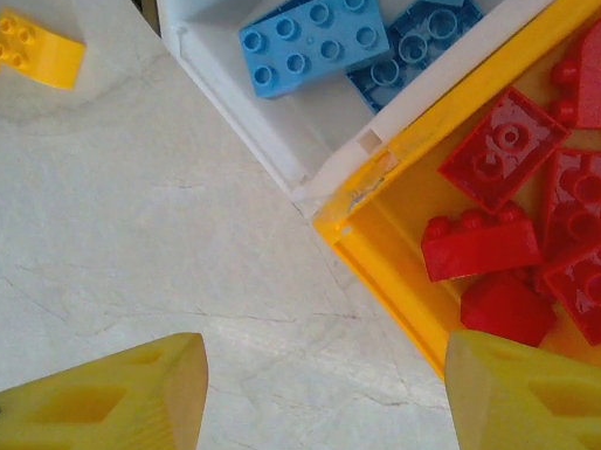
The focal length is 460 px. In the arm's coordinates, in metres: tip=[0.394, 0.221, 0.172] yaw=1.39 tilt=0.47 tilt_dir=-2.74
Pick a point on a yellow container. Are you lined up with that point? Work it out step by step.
Yellow container: pixel (373, 221)
Going straight down, the gripper lands at: (400, 235)
Offset right in the picture ≈ -0.012 m
Offset up in the picture ≈ 0.008 m
Picture right, in the arm's axes = (cos(yaw), sin(yaw)) = (cos(1.39), sin(1.39)) = (0.180, 0.984)
Picture up, in the arm's axes = (-sin(yaw), cos(yaw)) = (-0.984, 0.180)
Move = offset right × picture right + offset up × picture up = -0.012 × (0.180, 0.984) + 0.008 × (-0.984, 0.180) = (-0.010, -0.010) m
Goal = tip + move = (0.394, 0.221) + (-0.010, -0.010) = (0.384, 0.211) m
Length of the move = √((-0.010)² + (-0.010)²) = 0.014 m
Lined up (within 0.02 m)? 0.014 < 0.02, so yes
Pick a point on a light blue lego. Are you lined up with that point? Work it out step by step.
Light blue lego: pixel (331, 34)
Going straight down, the gripper lands at: (400, 235)
Offset right in the picture ≈ -0.026 m
Offset up in the picture ≈ 0.092 m
Picture right, in the arm's axes = (cos(yaw), sin(yaw)) = (cos(1.39), sin(1.39)) = (0.180, 0.984)
Picture up, in the arm's axes = (-sin(yaw), cos(yaw)) = (-0.984, 0.180)
Move = offset right × picture right + offset up × picture up = -0.026 × (0.180, 0.984) + 0.092 × (-0.984, 0.180) = (-0.095, -0.009) m
Goal = tip + move = (0.394, 0.221) + (-0.095, -0.009) = (0.299, 0.212) m
Length of the move = √((-0.095)² + (-0.009)²) = 0.095 m
Lined up (within 0.02 m)? 0.095 ≥ 0.02, so no
